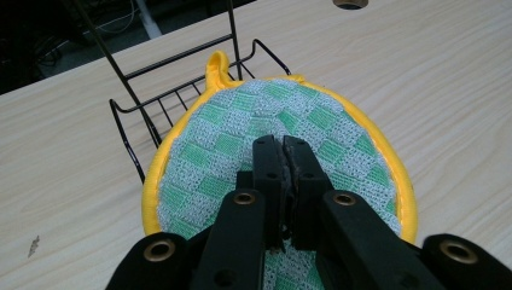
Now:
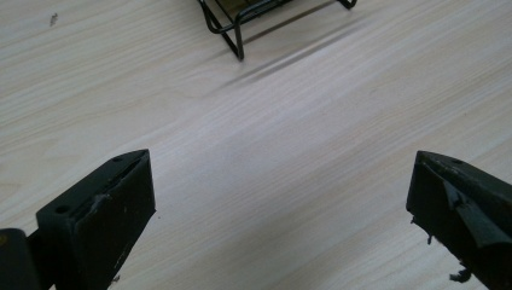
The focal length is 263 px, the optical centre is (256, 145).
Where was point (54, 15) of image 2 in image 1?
[36, 239]
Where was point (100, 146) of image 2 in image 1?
out of view
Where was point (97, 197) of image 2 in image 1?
on the gripper
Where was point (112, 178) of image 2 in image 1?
on the gripper
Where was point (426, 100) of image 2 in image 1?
out of view
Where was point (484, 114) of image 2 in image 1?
out of view
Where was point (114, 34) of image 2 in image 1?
[98, 271]
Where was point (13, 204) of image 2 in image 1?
out of view
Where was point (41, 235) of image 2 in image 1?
on the gripper
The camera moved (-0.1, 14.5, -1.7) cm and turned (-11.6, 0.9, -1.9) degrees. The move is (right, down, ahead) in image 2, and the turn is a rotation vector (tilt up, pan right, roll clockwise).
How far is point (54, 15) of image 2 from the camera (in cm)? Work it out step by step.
In image 1: (36, 239)
Lens distortion: small
With the camera's turn undone = (36, 239) rotated by (11.6, -0.9, 1.9) degrees = (37, 176)
Disparity in y = 176 - 15 = 161 px
Pixels from centre = 176 - 145 = 31 px
Depth = (focal length · move down - pixels from centre · move ahead) / disparity = (263 · 14.5 - 31 · (-1.7)) / 161 = (3813.5 - (-52.7)) / 161 = 3866.2 / 161 = 24.0 cm
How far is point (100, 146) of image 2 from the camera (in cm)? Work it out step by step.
In image 1: out of view, so can't triangulate
Depth ≈ 18.4 cm
